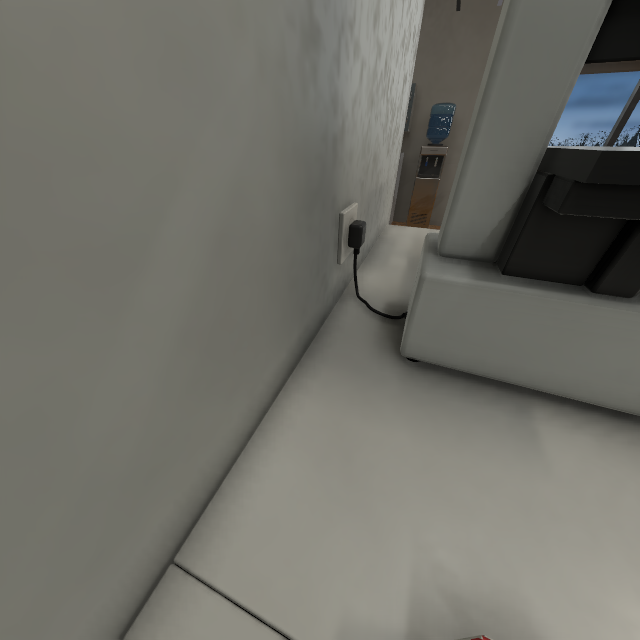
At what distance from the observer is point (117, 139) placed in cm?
9.8

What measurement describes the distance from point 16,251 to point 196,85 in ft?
0.362

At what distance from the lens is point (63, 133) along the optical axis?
84mm

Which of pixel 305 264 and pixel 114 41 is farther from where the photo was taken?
pixel 305 264

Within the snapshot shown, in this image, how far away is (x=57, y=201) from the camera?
0.086 m

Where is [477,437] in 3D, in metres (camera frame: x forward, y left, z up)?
(0.259, -0.164, -0.122)

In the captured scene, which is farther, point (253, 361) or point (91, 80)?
point (253, 361)

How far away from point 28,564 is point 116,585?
6.9 cm

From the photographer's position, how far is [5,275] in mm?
79

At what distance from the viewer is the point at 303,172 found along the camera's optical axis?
0.246 m

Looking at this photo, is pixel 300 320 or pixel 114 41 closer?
pixel 114 41

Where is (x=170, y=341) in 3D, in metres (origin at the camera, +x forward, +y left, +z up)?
(0.142, 0.085, -0.012)

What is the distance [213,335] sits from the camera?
175 mm

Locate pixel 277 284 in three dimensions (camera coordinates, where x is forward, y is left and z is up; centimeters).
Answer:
(24.6, 4.2, 3.5)

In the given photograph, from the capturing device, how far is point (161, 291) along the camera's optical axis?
130mm

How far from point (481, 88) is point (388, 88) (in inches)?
14.09

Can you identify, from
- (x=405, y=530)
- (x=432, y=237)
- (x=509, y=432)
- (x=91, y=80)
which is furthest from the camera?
(x=432, y=237)

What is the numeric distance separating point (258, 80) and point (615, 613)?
16.50 inches

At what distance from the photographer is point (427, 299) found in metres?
0.282

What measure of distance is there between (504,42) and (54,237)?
32.5cm

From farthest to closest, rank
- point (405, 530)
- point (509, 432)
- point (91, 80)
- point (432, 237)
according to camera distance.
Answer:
1. point (432, 237)
2. point (509, 432)
3. point (405, 530)
4. point (91, 80)

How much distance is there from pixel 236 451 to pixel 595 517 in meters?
0.312

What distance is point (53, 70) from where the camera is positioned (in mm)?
79
